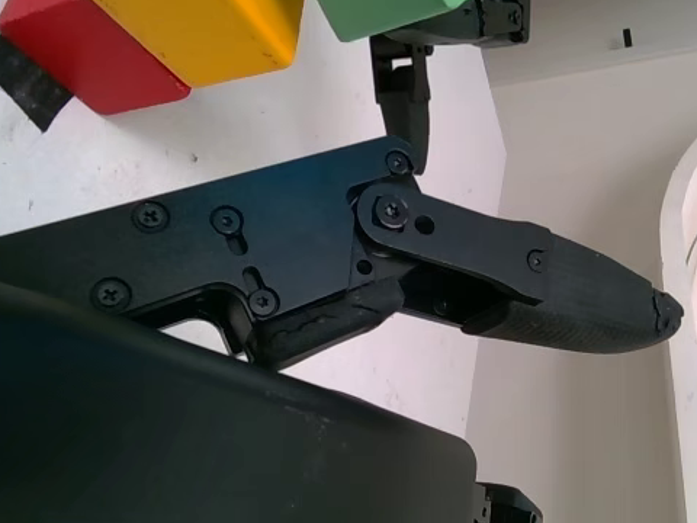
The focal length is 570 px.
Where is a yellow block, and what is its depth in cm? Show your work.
Position in the image: (214, 13)
Opposite edges: (113, 18), (299, 18)
Size in the image = 299 - 113 = 186 px
Actual size ≈ 5.8 cm
Depth = focal length * actual size / size in the image = 570 * 5.8 / 186 = 17.8 cm
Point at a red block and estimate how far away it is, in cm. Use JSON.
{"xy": [50, 21], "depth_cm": 18.7}
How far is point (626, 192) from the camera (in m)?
1.391
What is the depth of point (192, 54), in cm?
19.4
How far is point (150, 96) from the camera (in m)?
0.217
